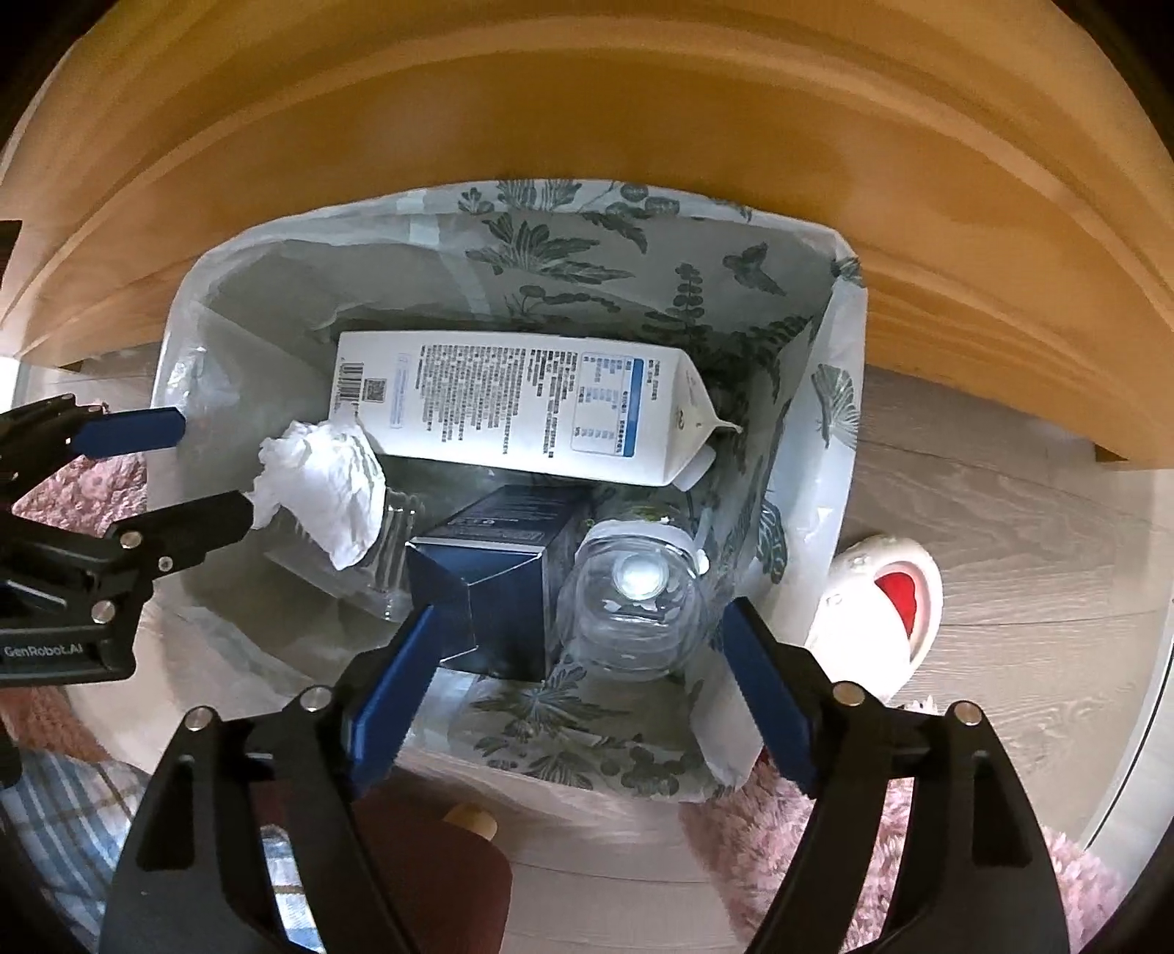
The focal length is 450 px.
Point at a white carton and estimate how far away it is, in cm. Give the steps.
Location: (593, 409)
Opposite edges: (526, 470), (542, 335)
Size in the image = sqrt((542 - 526)^2 + (470 - 335)^2) = 136 px
Real size ≈ 6.9 cm
Distance = focal length * real size / size in the image = 450 * 6.9 / 136 = 22.8 cm
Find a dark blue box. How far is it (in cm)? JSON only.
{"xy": [491, 568], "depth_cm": 17.3}
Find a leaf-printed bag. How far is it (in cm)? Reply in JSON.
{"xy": [764, 296], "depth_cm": 15.4}
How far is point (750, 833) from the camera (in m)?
0.148
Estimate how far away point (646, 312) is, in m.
0.189
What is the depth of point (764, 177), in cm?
10.1
